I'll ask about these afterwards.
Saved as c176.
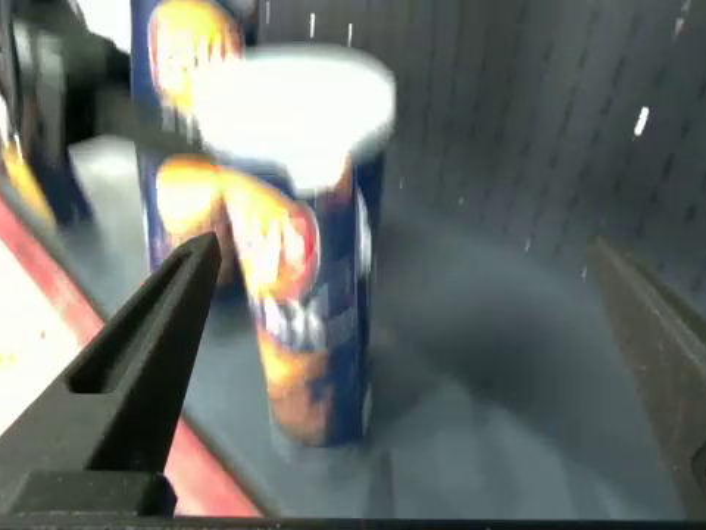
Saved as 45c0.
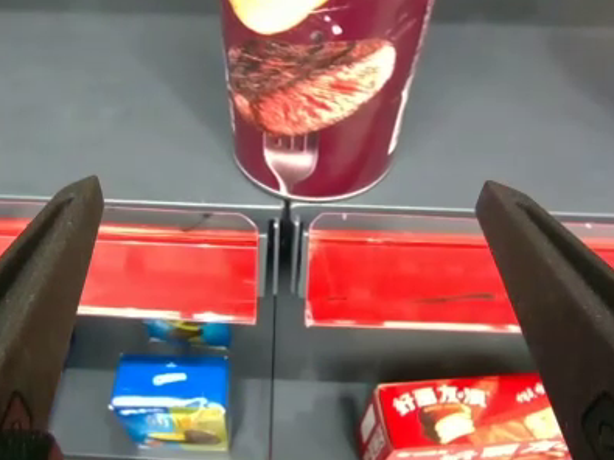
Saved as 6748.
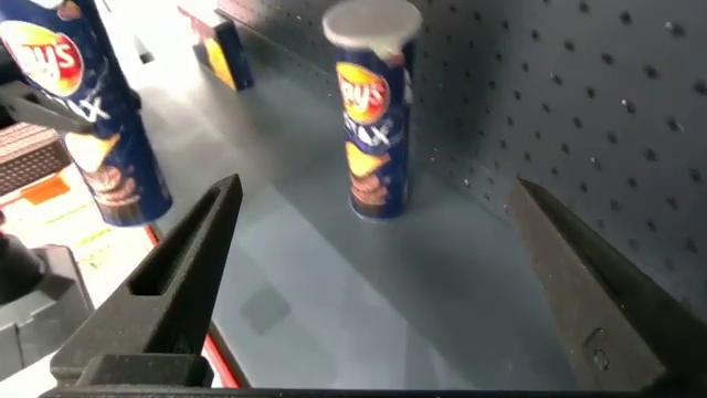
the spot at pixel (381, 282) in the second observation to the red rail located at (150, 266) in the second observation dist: 9.6 cm.
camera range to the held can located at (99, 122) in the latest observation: 25.7 cm.
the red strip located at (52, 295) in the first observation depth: 36.4 cm.
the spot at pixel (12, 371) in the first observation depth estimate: 30.9 cm.
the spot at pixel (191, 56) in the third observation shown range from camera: 66.9 cm.
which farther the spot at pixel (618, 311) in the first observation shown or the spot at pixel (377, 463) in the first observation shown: The spot at pixel (377, 463) in the first observation shown.
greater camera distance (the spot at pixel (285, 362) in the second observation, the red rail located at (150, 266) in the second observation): The spot at pixel (285, 362) in the second observation.
